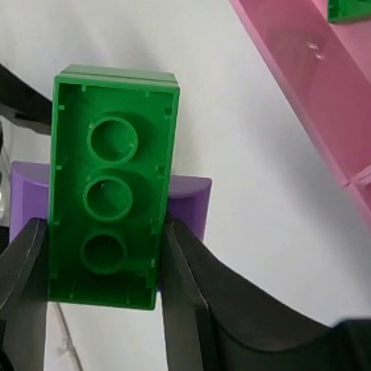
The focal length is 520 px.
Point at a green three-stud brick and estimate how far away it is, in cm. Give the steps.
Location: (113, 179)
Opposite edges: (48, 182), (168, 193)
Size in the image = √((168 − 48)² + (193 − 182)²) = 121 px
Real size ≈ 3.2 cm
Distance = focal length × real size / size in the image = 520 × 3.2 / 121 = 13.8 cm
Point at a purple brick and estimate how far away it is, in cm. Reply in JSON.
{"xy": [192, 207], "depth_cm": 15.1}
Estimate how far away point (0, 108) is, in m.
0.303
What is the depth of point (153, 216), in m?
0.140
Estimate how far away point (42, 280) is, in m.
0.120
